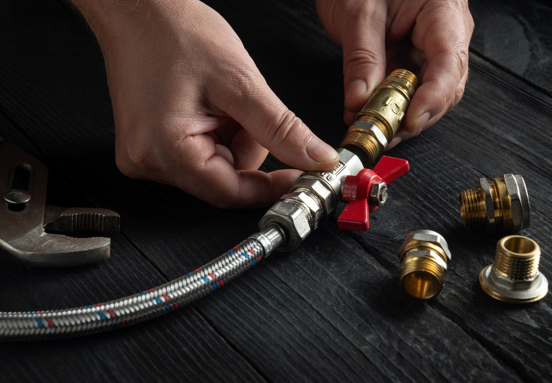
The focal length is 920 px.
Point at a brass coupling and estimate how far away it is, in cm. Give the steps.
Location: (380, 116)
Edge pixels: (357, 155), (409, 71)
Apparent span = √((409 − 357)² + (155 − 71)²) = 99 px
True span ≈ 5.3 cm
Depth = focal length × true span ÷ apparent span = 920 × 5.3 ÷ 99 = 49.3 cm
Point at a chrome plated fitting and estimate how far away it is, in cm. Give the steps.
Location: (311, 200)
Edge pixels: (278, 248), (354, 156)
Apparent span = √((354 − 278)² + (248 − 156)²) = 119 px
True span ≈ 5.8 cm
Depth = focal length × true span ÷ apparent span = 920 × 5.8 ÷ 119 = 44.8 cm
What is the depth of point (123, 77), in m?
0.47
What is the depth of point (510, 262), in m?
0.42
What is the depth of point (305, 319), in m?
0.42
